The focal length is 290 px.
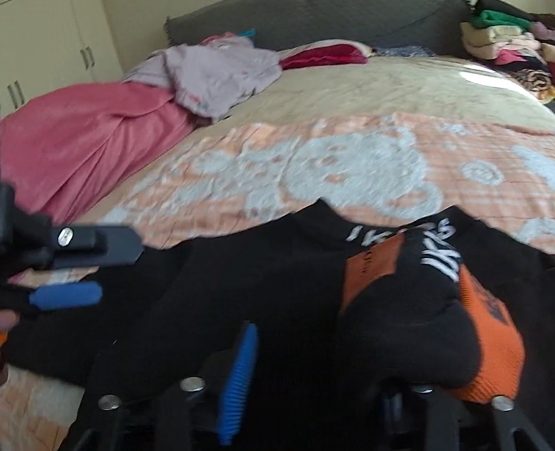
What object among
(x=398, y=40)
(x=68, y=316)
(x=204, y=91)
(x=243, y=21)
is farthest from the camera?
(x=243, y=21)

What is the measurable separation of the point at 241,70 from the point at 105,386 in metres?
1.231

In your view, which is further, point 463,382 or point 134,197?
point 134,197

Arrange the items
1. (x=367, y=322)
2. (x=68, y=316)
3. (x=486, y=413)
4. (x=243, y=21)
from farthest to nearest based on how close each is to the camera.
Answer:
(x=243, y=21), (x=68, y=316), (x=367, y=322), (x=486, y=413)

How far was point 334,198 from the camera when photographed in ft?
1.019

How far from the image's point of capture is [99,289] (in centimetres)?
18.3

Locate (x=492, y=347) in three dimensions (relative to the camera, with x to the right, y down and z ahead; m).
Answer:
(0.090, 0.049, 0.087)

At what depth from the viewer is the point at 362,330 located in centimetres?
10.2

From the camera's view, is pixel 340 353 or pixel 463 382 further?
pixel 340 353

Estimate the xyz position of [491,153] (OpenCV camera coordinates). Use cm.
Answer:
(31.8, -12.2, 33.6)

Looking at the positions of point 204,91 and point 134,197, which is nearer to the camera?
point 134,197

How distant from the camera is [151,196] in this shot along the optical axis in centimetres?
43.6

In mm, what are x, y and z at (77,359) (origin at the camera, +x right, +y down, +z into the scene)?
(-191, 115, 196)

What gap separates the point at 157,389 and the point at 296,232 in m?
0.167

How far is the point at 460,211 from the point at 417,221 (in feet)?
0.163

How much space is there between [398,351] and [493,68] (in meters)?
1.652

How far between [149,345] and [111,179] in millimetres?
516

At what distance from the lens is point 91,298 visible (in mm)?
174

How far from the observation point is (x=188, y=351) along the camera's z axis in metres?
0.169

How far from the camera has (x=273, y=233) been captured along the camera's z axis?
0.257m

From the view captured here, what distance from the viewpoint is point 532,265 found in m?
0.164

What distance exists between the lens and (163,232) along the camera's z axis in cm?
32.8

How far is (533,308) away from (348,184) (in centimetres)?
23.9
